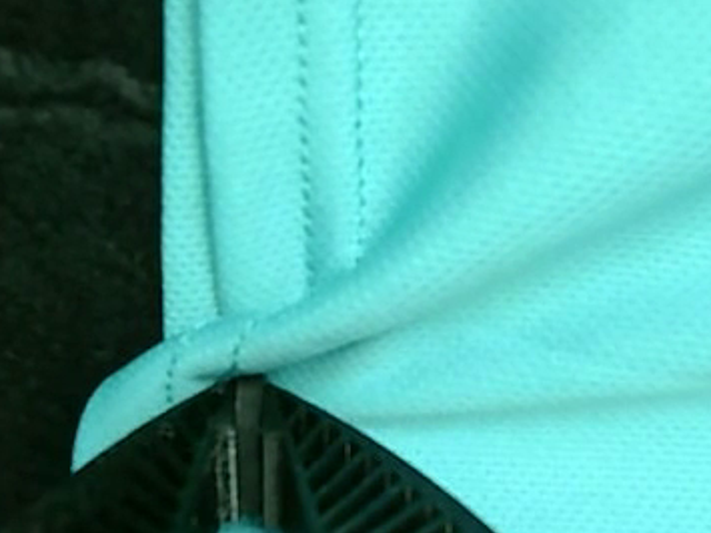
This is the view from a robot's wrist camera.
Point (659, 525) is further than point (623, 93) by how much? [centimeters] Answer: 2.3 cm.
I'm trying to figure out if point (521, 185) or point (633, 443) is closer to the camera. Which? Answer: Point (521, 185).
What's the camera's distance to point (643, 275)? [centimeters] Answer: 13.6 cm.
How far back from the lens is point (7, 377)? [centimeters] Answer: 14.3 cm.
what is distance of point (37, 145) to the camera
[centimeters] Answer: 13.5 cm.
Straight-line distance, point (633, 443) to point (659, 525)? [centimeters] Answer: 1.4 cm.
